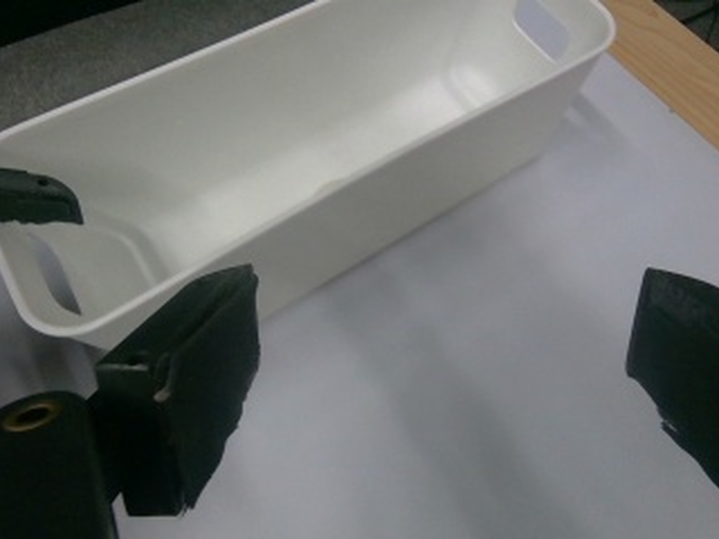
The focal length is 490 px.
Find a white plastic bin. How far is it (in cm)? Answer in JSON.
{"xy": [268, 156], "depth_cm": 29.4}
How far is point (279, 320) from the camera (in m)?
0.265
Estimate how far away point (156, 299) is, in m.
0.174
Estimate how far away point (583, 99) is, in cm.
33.4
